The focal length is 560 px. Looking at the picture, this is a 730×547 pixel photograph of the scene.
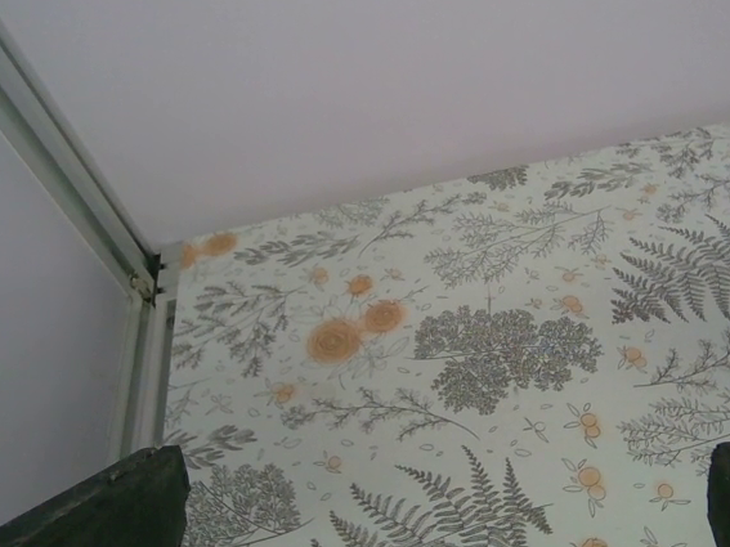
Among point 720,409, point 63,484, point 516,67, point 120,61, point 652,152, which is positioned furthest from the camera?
point 652,152

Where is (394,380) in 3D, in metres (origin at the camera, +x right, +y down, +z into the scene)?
(0.021, 0.073, 0.383)

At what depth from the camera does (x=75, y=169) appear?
45.5 centimetres

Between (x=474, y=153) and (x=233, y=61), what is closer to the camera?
(x=233, y=61)

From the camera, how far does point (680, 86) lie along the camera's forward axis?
48.8 centimetres

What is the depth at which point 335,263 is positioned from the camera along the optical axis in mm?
470

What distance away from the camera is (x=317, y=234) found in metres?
0.496

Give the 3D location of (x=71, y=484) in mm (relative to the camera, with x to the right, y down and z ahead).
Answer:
(-194, 141, 395)

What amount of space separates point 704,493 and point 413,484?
16.8cm

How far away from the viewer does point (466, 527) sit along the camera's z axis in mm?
310

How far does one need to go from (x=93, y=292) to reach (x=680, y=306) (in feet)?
1.507

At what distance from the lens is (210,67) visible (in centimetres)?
43.2

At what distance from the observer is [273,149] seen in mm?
486

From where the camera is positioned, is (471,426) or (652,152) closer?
(471,426)

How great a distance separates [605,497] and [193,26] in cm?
41.3

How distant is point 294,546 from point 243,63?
1.102 feet

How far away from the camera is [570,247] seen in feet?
1.423

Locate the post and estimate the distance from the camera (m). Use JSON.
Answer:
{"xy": [27, 148], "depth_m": 0.428}
